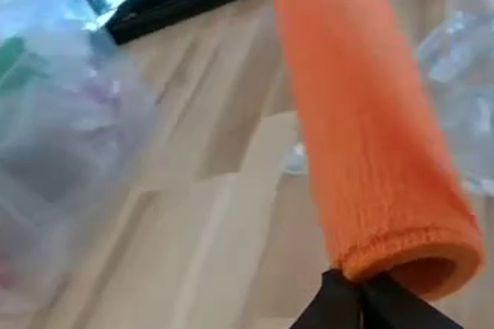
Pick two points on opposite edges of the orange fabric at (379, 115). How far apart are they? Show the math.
Actual span ≈ 3.7 cm
Endpoints: (305, 144), (427, 98)
Span in the image = √((427 − 305)² + (144 − 98)²) = 130 px
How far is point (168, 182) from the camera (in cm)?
36.3
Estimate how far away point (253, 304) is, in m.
0.253
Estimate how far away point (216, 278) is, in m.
0.276
